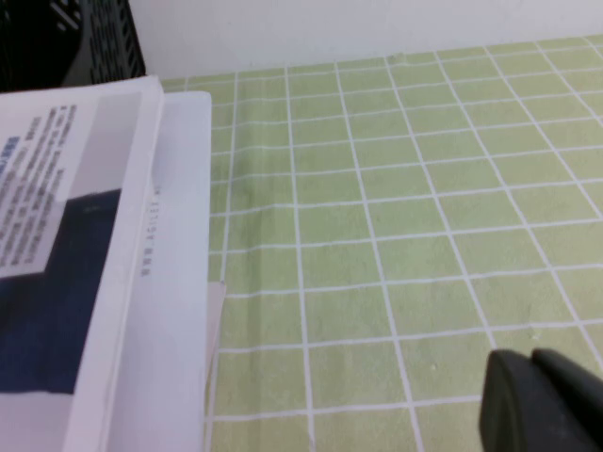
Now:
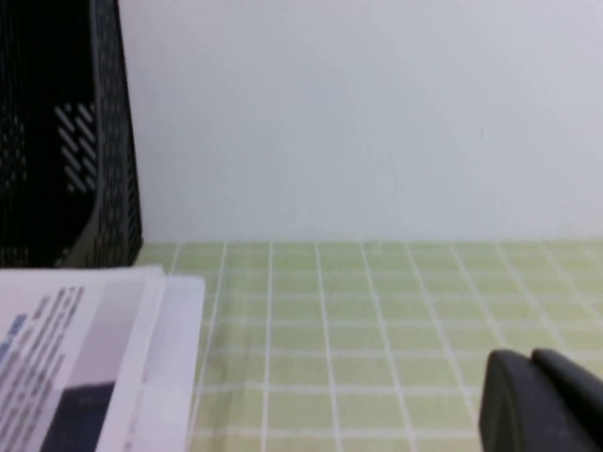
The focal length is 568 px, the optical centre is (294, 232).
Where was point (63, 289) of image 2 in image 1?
[54, 109]
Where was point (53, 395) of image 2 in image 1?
[56, 206]
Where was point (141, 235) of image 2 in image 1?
[145, 73]
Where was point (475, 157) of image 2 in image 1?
out of view
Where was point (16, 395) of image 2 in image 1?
[17, 211]
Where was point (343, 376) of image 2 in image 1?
[373, 191]
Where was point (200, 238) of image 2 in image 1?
[209, 71]
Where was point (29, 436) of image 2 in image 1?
[35, 248]
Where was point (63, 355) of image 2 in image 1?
[62, 170]
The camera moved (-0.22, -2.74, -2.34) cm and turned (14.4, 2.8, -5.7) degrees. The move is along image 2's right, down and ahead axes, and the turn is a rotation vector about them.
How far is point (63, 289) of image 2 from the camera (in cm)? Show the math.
In image 1: (54, 109)
Lens distortion: small
Corrected for the turn = (54, 109) rotated by (-14.4, -2.8, 5.7) degrees = (34, 228)
Parallax in y = 228 - 289 = -61 px
Pixels from centre = 228 - 232 = -4 px
Depth = (focal length × move down - pixels from centre × move ahead) / parallax = (568 × (-2.74) - (-4) × (-2.34)) / (-61) = (-1556.32 - 9.36) / (-61) = -1565.68 / (-61) = 25.7 cm
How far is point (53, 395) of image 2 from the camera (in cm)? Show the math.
In image 1: (56, 206)
Lens distortion: small
Corrected for the turn = (56, 206) rotated by (-14.4, -2.8, 5.7) degrees = (15, 325)
Parallax in y = 325 - 395 = -70 px
Pixels from centre = 325 - 232 = 93 px
Depth = (focal length × move down - pixels from centre × move ahead) / parallax = (568 × (-2.74) - 93 × (-2.34)) / (-70) = (-1556.32 - (-217.62)) / (-70) = -1338.7 / (-70) = 19.1 cm
